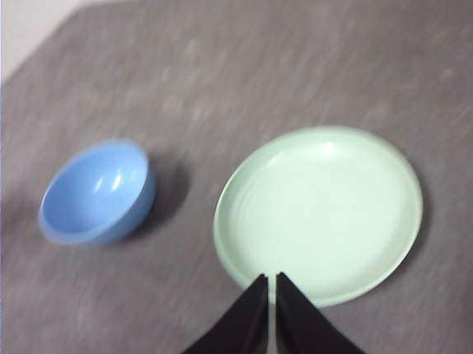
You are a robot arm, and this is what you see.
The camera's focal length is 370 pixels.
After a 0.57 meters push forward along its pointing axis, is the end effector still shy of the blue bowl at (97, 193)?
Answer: No.
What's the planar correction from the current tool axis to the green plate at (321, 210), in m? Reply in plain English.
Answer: You'd move 0.052 meters to the right and 0.079 meters down.
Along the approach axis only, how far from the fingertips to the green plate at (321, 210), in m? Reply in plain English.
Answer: Around 0.245 meters to go.
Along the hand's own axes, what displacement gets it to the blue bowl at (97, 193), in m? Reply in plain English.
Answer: In the end effector's own frame, reaching the blue bowl at (97, 193) takes a move of 0.220 meters to the left, 0.096 meters down and 0.341 meters forward.
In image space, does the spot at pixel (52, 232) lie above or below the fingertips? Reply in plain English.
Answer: In the image, the spot at pixel (52, 232) is above the fingertips.
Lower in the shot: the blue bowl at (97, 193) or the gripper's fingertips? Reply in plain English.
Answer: In the shot, the gripper's fingertips appear lower than the blue bowl at (97, 193).
